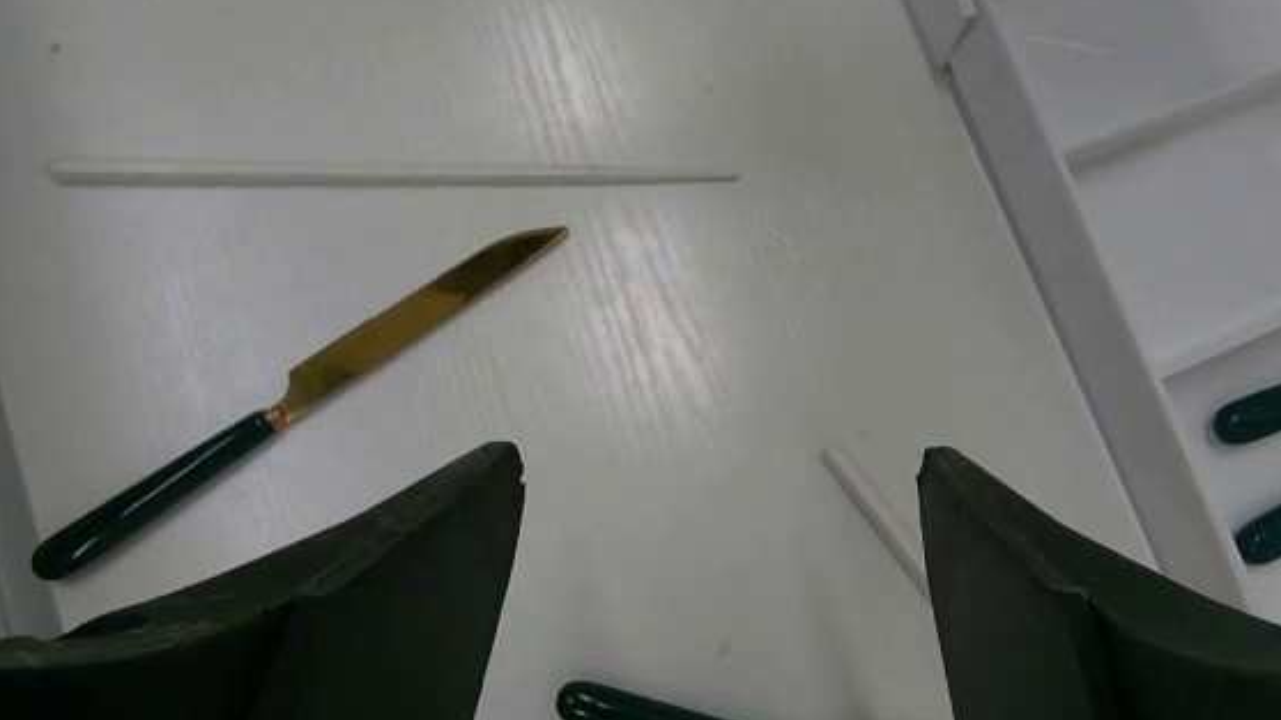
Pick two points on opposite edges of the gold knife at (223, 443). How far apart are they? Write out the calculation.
Physical size ~ 18.7 cm
Opposite edges: (37, 571), (537, 230)
Size in pixels = sqrt((537 - 37)**2 + (571 - 230)**2) = 605 px
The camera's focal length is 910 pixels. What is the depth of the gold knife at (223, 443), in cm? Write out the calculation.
Depth = focal length * physical size / size in pixels = 910 * 18.7 / 605 = 28.1 cm
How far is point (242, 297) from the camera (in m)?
0.303
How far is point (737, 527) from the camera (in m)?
0.305
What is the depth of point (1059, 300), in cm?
31.7
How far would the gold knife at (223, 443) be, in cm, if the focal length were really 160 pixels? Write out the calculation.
Depth = focal length * physical size / size in pixels = 160 * 18.7 / 605 = 4.9 cm
